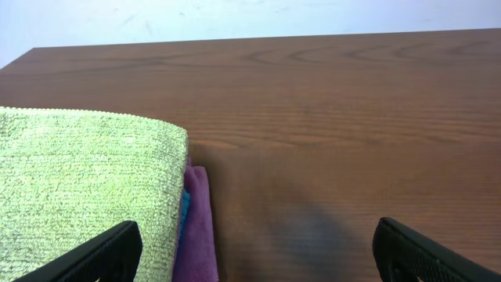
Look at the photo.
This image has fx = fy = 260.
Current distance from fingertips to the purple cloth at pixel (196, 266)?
approximately 13.1 cm

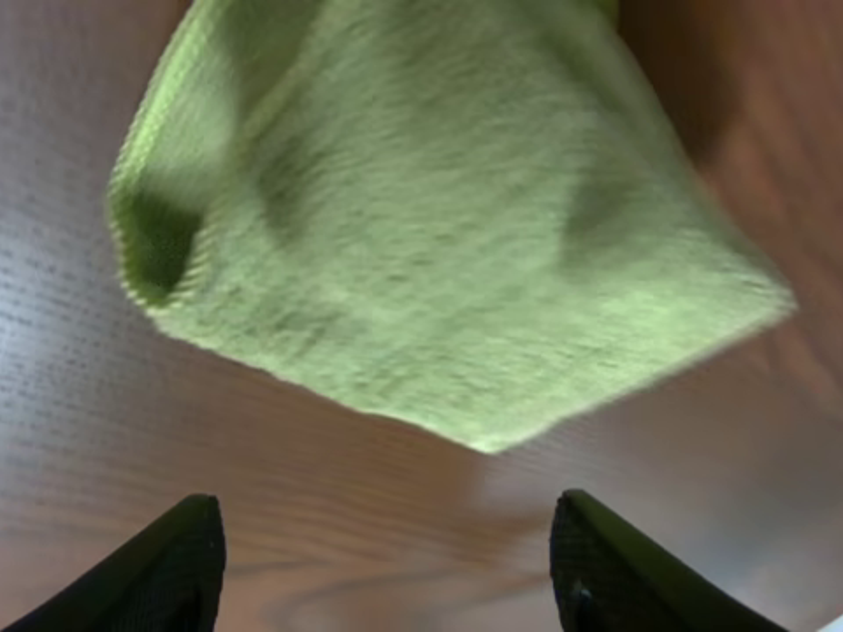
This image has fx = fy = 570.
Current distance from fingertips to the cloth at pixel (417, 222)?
approximately 5.8 cm

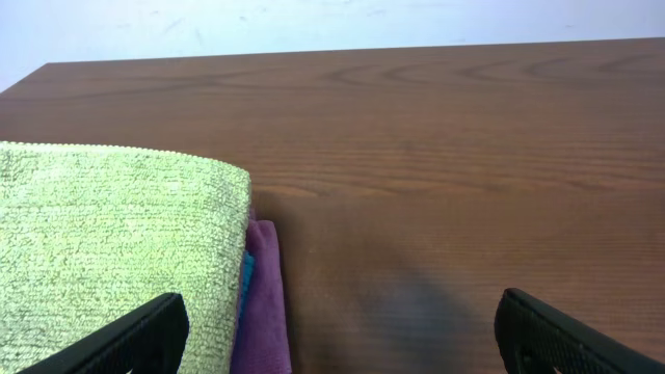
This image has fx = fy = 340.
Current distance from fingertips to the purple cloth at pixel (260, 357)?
approximately 13.1 cm

